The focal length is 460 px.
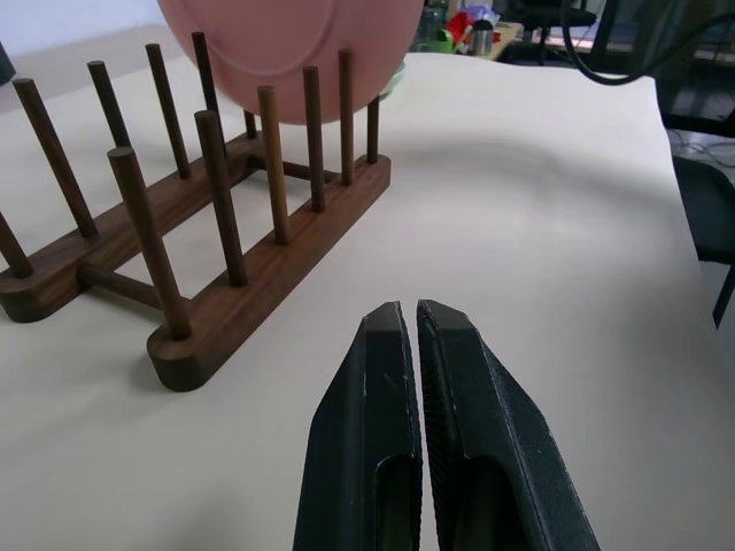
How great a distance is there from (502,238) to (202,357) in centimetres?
18.2

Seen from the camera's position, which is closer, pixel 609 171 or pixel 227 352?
pixel 227 352

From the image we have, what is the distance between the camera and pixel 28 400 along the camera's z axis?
7.02 inches

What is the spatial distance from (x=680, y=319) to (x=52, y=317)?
1.003 ft

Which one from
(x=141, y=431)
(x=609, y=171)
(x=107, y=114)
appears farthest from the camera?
(x=609, y=171)

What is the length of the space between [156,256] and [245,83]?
17.3 centimetres

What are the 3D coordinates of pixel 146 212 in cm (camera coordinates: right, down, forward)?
(-7.3, -2.1, 15.3)

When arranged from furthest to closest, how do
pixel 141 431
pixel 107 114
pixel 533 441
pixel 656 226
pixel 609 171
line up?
pixel 609 171, pixel 656 226, pixel 107 114, pixel 141 431, pixel 533 441

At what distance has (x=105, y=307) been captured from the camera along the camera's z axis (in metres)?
0.225

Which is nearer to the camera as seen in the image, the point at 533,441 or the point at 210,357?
the point at 533,441

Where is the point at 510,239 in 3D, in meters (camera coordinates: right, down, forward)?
(0.087, -0.022, 0.274)

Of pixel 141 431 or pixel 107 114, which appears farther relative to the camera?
pixel 107 114

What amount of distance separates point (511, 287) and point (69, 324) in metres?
0.217

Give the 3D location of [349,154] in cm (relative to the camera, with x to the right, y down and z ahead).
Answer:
(-0.9, -7.4, 27.9)

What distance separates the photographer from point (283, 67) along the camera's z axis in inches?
10.73

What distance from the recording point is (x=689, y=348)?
206mm

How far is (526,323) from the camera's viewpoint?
21.7 cm

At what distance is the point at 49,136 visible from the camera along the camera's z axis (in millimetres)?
213

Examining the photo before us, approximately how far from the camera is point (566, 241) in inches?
10.78

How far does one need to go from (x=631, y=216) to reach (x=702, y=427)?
16.7 cm

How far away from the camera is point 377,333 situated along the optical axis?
0.083 metres

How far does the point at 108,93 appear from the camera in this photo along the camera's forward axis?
234 millimetres

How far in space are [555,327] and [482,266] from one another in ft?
0.176
